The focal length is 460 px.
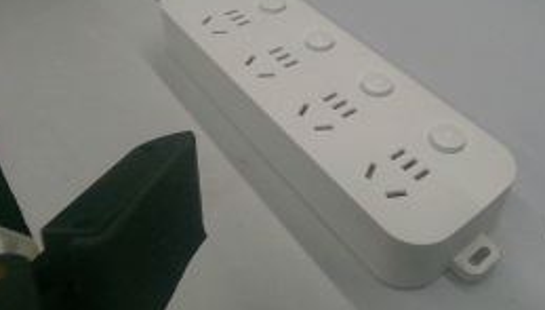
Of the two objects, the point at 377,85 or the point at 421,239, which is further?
the point at 377,85

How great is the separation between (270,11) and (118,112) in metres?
0.09

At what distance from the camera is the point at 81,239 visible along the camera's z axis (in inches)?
2.56

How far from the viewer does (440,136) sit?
17.9 cm

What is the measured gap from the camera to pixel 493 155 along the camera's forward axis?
0.564 feet

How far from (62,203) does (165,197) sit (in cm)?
14.2

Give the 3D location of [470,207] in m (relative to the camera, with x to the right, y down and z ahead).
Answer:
(0.071, 0.019, 0.157)

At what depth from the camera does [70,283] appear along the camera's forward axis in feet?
0.22

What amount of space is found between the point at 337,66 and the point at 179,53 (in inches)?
3.60

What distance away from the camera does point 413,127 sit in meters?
0.18

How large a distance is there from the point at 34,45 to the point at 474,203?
25.7 centimetres

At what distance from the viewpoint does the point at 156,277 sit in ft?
0.26

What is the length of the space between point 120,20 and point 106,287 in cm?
26.4

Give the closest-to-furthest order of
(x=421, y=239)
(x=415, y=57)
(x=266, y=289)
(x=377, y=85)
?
(x=421, y=239) → (x=266, y=289) → (x=377, y=85) → (x=415, y=57)

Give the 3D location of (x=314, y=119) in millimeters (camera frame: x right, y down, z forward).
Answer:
(18, -15, 190)

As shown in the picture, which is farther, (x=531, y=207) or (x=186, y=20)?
(x=186, y=20)

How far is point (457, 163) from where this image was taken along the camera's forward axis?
0.17 m

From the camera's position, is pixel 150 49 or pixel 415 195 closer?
pixel 415 195

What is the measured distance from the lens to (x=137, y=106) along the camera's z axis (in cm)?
24.5

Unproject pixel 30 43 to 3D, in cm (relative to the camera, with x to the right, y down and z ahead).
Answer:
(-14.1, -6.6, 28.3)

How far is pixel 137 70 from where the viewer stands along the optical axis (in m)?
0.26

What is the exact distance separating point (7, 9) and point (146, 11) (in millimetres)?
87

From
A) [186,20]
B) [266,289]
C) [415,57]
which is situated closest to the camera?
[266,289]
